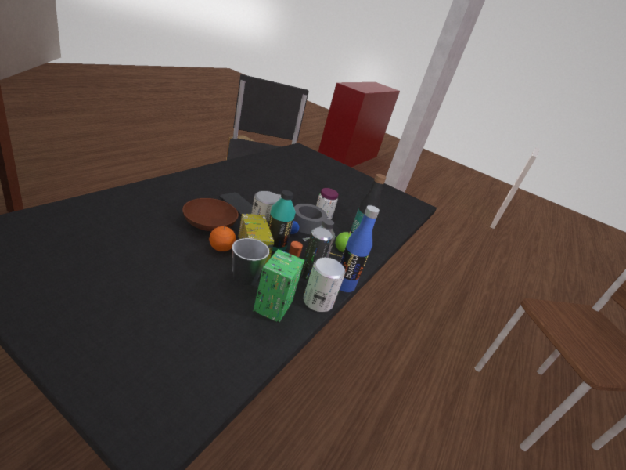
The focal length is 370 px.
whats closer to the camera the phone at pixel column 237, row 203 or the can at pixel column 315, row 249 can
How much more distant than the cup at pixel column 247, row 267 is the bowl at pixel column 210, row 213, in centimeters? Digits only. 25.1
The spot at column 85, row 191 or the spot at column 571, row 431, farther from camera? spot at column 85, row 191
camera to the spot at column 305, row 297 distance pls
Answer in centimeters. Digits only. 86.3
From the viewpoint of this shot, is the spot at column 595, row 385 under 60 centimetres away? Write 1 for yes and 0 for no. 0
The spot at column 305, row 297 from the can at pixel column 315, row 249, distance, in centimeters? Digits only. 11.7
